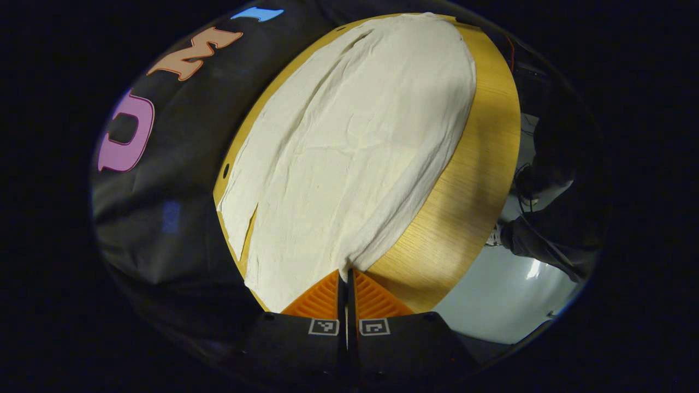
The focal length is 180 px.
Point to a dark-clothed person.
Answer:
(551,218)

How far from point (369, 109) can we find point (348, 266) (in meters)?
0.17

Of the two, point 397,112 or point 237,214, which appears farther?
point 237,214

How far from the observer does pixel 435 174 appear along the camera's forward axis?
0.12 m

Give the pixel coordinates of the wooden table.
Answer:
(464, 202)

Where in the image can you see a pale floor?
(508, 295)

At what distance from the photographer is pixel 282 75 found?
42.3 cm

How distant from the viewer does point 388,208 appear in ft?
0.42

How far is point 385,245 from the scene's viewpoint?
13.0cm

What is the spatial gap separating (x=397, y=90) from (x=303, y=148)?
139mm

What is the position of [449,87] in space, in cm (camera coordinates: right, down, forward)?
(9.2, -11.8, 10.8)

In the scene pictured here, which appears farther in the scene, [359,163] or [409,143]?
[359,163]

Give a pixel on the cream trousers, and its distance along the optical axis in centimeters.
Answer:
(349, 147), 16.7 centimeters

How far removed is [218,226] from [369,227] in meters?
0.67

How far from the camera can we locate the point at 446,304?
57.7 centimetres

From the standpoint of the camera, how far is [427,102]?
0.402 feet

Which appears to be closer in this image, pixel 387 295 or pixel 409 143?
pixel 387 295

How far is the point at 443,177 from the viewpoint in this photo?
0.11 m

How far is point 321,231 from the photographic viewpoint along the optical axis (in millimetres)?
168

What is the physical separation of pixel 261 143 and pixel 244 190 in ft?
0.38

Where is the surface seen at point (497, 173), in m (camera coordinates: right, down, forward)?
(0.104, -0.021, 0.088)

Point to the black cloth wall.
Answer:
[180,180]
